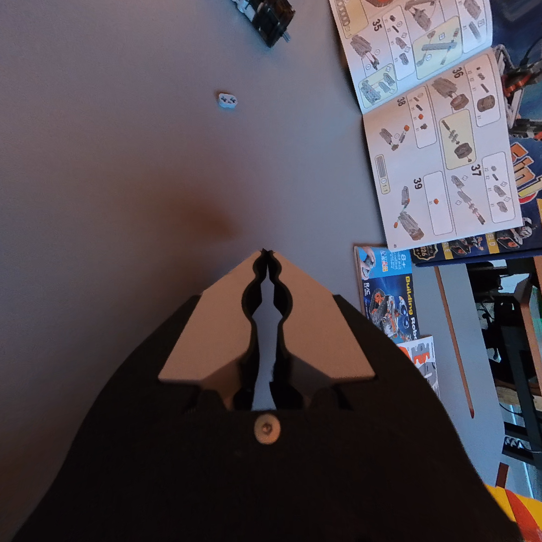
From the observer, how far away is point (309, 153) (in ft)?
0.732

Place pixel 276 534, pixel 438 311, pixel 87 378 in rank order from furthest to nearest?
pixel 438 311 → pixel 87 378 → pixel 276 534

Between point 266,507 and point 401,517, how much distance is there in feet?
0.076

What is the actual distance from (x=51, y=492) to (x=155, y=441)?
0.066ft

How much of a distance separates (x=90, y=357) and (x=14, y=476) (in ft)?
0.153

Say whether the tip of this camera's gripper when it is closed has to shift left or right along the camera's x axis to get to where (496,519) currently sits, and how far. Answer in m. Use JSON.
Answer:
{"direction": "right", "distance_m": 0.043}

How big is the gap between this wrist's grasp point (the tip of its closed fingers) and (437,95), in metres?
0.273

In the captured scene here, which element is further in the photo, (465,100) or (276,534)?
(465,100)

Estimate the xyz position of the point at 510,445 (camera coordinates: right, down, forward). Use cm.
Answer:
(168.9, 123.0, 160.2)

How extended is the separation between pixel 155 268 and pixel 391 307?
0.260m

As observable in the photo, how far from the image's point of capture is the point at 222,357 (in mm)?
70

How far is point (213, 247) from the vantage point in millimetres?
153

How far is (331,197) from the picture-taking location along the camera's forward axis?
0.236 m

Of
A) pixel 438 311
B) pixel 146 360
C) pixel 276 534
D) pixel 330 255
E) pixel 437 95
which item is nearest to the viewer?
pixel 276 534

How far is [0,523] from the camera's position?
8.7cm

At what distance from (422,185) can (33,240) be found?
337 millimetres

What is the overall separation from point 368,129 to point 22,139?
0.318 meters

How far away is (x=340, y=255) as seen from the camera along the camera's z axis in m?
0.234

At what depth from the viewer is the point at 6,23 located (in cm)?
10.5

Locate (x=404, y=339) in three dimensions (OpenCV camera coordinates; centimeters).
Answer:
(16.8, 8.6, 28.6)

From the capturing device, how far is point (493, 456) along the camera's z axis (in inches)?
17.29

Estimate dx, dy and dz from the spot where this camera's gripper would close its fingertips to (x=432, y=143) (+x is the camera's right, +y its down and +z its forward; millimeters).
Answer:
(182, -129, 101)

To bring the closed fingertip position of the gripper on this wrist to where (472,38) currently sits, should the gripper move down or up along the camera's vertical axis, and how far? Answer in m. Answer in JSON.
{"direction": "up", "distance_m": 0.218}

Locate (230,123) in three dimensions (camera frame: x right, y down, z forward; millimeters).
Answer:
(-31, -112, 173)

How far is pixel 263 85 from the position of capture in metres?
0.198

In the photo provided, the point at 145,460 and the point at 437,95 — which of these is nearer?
the point at 145,460

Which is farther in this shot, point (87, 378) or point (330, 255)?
point (330, 255)
